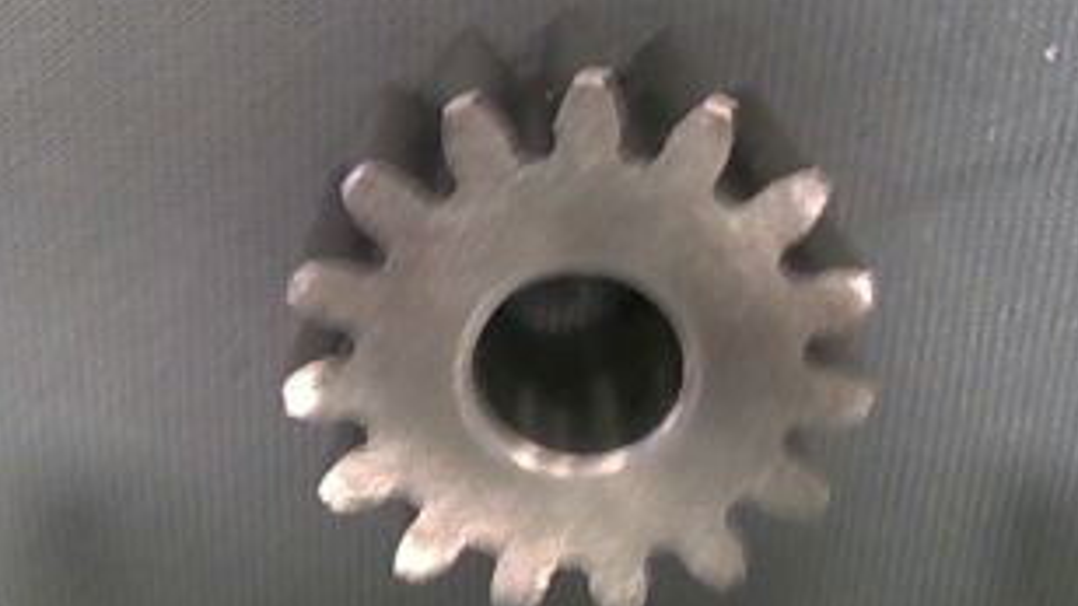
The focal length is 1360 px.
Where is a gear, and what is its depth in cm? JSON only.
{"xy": [579, 369], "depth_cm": 10.2}
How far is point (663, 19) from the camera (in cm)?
11.0
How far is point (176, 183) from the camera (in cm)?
11.7
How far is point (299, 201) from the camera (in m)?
0.117
